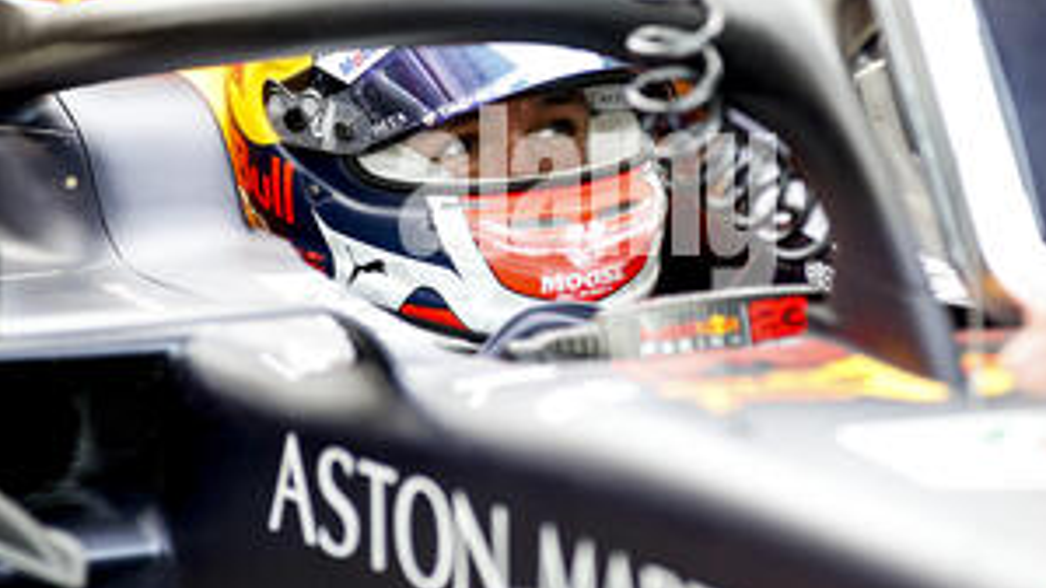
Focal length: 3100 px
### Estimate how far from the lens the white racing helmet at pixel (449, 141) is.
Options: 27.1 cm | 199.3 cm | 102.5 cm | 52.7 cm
199.3 cm

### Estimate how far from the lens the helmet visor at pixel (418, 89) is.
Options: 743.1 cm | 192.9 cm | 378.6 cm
192.9 cm

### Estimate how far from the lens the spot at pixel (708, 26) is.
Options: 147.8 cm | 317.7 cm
147.8 cm

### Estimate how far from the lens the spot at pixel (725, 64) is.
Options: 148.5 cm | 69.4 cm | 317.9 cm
148.5 cm

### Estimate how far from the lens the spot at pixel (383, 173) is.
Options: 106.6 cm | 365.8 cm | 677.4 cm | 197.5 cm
197.5 cm

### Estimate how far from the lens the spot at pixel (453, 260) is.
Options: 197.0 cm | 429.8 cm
197.0 cm

